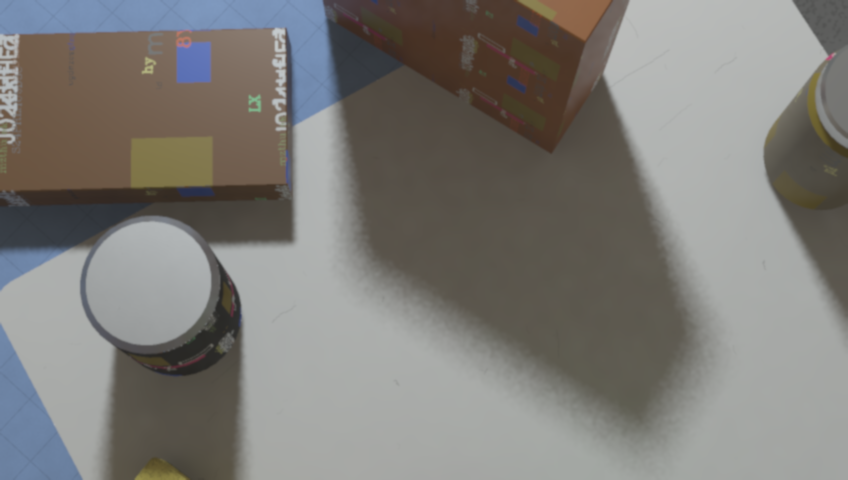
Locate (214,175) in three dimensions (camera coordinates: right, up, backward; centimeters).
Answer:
(-12.1, 3.7, -91.8)

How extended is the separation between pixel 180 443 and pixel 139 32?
0.798 ft

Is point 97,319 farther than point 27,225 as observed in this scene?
No

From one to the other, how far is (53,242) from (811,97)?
1.470 ft

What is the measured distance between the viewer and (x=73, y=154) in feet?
3.020

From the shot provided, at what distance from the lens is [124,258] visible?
0.834 metres

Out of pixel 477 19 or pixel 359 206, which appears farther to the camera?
pixel 359 206

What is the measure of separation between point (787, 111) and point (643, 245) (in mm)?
118

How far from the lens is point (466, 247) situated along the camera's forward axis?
947 mm

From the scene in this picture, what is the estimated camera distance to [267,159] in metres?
0.920

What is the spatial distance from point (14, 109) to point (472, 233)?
10.99 inches

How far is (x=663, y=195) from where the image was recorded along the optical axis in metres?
0.954

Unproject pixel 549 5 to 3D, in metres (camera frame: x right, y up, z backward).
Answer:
(0.060, 0.112, -0.757)

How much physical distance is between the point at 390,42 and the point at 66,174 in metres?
0.205

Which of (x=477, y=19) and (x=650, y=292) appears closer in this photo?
(x=477, y=19)

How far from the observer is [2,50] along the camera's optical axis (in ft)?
3.061

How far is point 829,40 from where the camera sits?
6.413 ft

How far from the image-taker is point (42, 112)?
925 millimetres

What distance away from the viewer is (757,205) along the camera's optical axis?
952 millimetres

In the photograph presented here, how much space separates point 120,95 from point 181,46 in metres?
0.046

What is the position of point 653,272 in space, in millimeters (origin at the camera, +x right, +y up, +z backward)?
(137, -19, -944)
